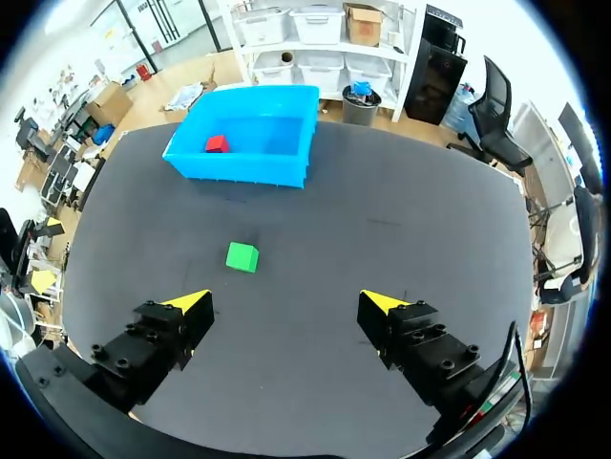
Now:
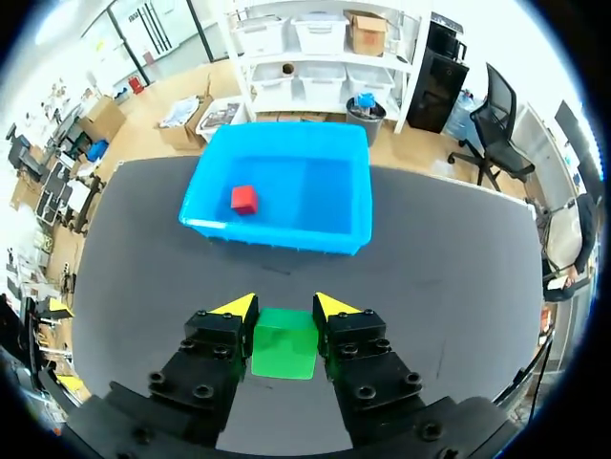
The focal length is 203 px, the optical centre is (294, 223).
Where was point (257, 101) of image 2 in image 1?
hidden
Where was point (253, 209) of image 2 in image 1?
[221, 150]
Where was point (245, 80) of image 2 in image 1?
[247, 68]
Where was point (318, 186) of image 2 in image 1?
[280, 136]
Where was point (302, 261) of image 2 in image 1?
[257, 192]
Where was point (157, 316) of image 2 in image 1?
[134, 246]
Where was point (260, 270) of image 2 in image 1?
[221, 200]
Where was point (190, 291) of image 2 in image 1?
[164, 221]
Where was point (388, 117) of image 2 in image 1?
[384, 105]
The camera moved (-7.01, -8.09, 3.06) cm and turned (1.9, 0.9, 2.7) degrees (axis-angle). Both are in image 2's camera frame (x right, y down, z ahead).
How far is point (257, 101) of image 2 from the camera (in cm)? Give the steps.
Match in image 1: hidden, so can't triangulate
Depth by eye: about 127.7 cm
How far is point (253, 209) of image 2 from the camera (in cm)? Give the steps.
Match in image 1: (221, 150)
Lens distortion: too large to triangulate
Depth by eye: about 27.5 cm
